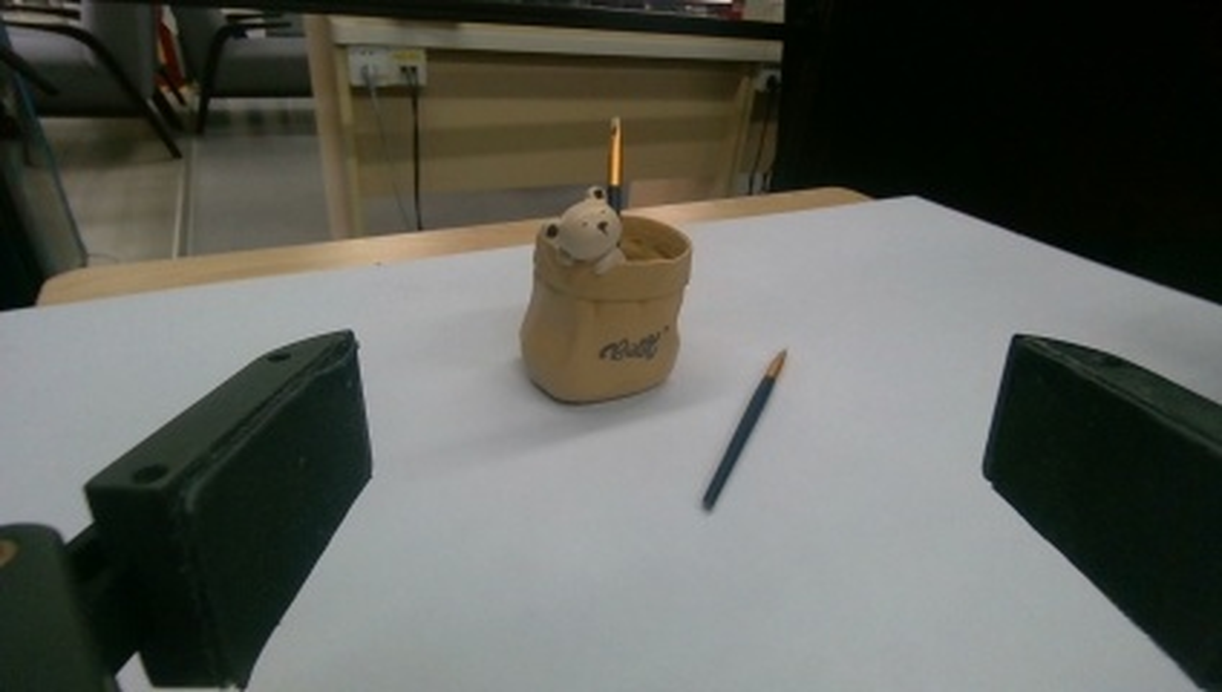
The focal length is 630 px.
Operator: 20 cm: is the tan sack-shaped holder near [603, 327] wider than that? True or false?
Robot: false
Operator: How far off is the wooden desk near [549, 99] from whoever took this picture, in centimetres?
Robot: It's 164.8 cm away.
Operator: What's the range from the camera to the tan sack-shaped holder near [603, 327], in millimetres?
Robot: The camera is 293 mm from the tan sack-shaped holder near [603, 327].
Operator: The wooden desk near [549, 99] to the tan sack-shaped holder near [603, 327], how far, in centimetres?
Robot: I'd say 150.6 cm.
